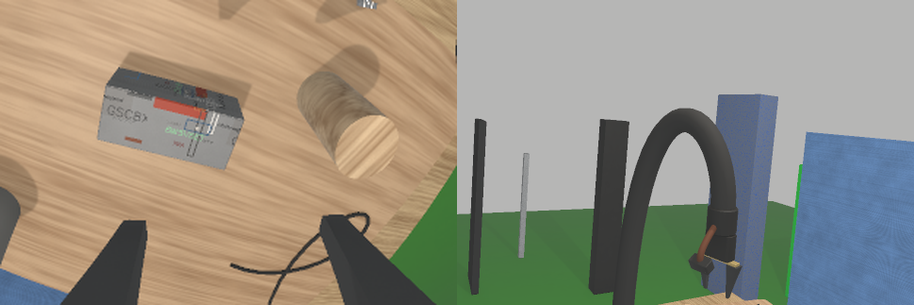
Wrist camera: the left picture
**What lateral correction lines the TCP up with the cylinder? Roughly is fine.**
7 cm to the right

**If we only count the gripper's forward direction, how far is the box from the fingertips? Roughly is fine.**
about 11 cm

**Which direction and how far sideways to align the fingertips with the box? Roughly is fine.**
3 cm to the left

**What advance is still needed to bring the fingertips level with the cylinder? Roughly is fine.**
about 7 cm

